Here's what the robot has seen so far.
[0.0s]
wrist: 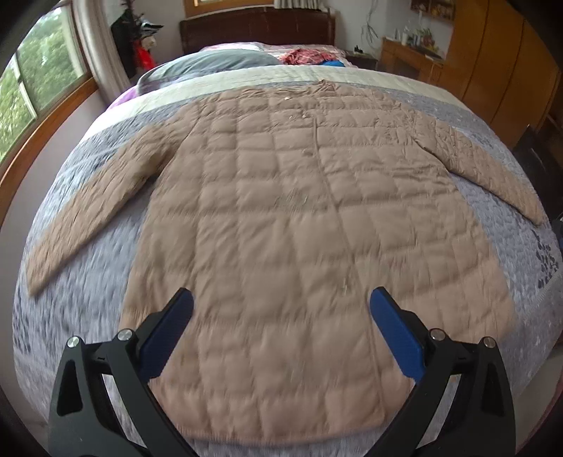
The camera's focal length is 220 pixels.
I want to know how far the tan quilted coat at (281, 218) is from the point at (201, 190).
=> about 108 millimeters
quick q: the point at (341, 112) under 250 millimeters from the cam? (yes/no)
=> no
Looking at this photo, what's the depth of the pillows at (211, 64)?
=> about 695 millimeters
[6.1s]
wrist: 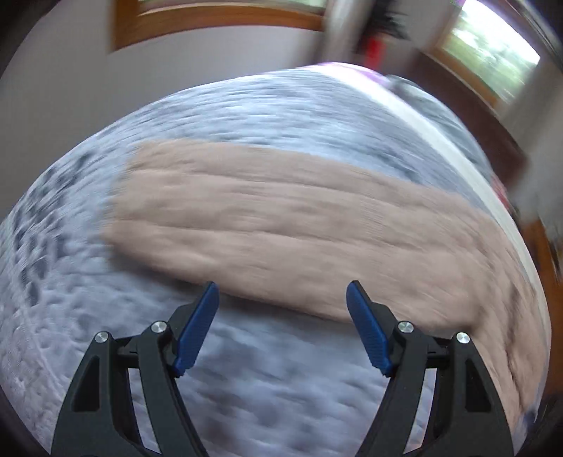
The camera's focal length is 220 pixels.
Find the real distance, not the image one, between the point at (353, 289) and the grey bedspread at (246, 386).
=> about 107 millimeters
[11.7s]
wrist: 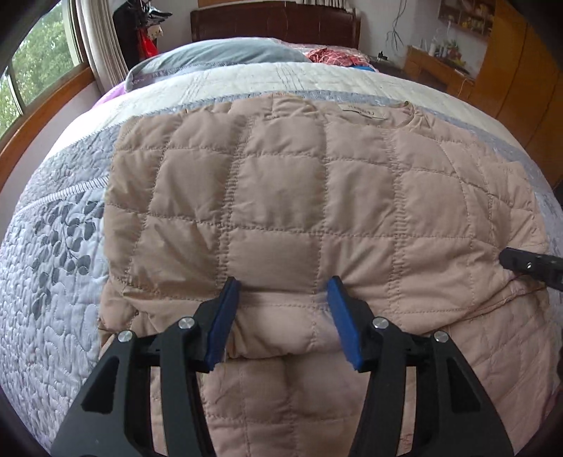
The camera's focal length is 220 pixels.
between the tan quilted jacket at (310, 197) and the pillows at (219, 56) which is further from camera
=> the pillows
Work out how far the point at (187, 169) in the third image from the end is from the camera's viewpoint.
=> about 272 millimeters
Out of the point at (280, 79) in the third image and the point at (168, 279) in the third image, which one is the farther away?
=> the point at (280, 79) in the third image
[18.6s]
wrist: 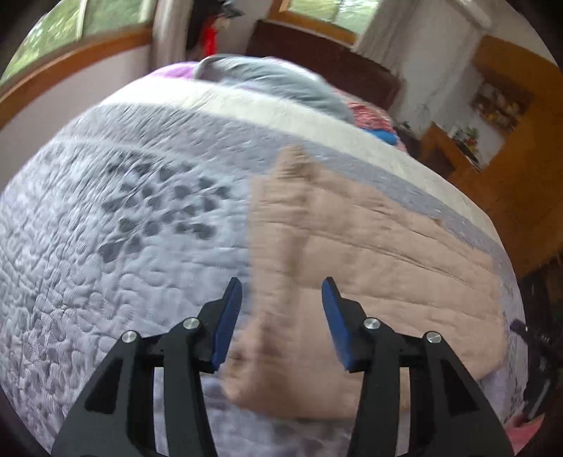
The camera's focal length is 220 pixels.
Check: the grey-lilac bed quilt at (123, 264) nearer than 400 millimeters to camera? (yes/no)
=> yes
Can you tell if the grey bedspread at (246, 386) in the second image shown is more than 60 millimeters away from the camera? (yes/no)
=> yes
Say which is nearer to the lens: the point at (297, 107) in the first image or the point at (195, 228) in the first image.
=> the point at (195, 228) in the first image
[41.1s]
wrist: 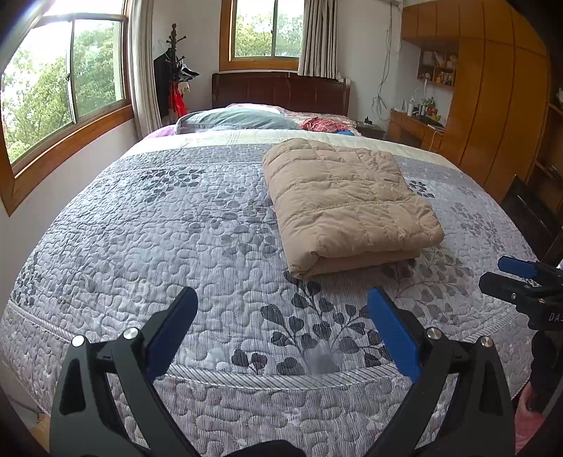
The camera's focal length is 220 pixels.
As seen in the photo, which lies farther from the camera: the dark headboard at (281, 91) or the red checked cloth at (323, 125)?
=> the dark headboard
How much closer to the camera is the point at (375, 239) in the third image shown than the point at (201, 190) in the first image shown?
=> 137 millimeters
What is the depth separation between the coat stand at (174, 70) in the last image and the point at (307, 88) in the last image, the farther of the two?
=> about 745 millimeters
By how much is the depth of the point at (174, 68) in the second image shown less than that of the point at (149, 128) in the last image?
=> 847 millimeters
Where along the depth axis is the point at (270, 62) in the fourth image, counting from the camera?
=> about 715 millimeters
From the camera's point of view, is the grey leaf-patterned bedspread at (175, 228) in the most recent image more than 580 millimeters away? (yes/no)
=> no
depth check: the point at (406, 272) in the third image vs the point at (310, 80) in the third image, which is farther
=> the point at (310, 80) in the third image
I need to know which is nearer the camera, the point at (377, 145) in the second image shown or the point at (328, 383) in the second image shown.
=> the point at (328, 383) in the second image shown
